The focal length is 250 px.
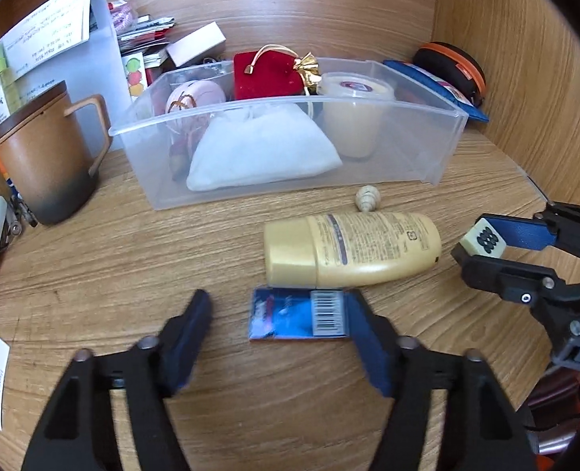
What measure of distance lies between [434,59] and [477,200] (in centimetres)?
30.1

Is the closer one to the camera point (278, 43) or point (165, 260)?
point (165, 260)

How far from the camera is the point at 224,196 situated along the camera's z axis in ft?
0.558

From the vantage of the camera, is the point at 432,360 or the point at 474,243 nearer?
the point at 432,360

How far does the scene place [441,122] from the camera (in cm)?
14.5

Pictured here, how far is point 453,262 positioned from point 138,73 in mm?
344

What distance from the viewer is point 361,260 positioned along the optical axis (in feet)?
0.380

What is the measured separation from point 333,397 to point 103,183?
258mm

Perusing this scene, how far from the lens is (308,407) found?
0.091 metres

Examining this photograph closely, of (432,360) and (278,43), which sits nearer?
(432,360)

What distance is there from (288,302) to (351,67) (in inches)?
10.84

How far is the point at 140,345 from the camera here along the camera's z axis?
0.068 meters

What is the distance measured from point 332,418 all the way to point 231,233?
0.399 ft

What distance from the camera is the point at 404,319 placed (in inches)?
4.69

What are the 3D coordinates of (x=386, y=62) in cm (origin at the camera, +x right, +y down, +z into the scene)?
(18.8, -32.8, 35.5)

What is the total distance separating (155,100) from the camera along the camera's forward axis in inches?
6.72

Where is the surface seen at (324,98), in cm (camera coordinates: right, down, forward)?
(2.0, -7.7, 12.2)

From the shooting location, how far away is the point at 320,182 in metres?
0.180

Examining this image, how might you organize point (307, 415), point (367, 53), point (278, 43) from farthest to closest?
point (367, 53)
point (278, 43)
point (307, 415)

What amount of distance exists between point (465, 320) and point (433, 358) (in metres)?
0.077

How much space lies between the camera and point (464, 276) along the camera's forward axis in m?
0.102

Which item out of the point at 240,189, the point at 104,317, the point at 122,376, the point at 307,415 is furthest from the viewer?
the point at 240,189

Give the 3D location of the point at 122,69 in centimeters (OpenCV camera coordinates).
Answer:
(-17.6, -17.7, 16.8)
